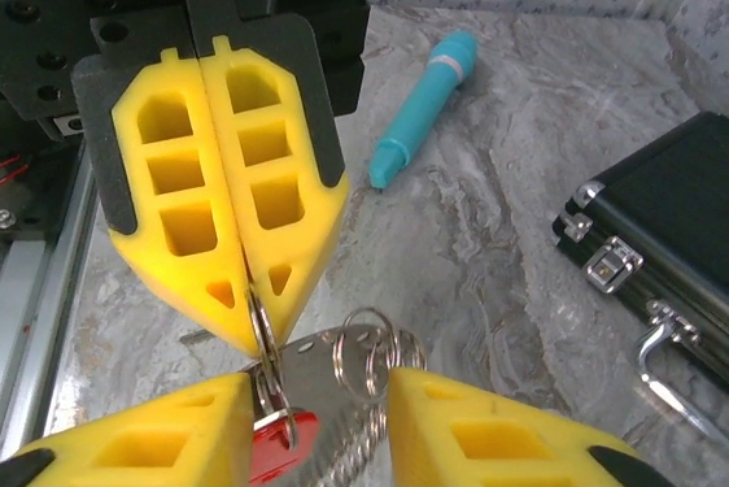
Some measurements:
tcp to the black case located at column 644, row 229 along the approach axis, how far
About 224mm, forward only.
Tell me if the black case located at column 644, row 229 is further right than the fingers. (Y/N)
Y
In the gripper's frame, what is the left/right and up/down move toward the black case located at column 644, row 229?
You'd move 218mm to the right and 86mm down.
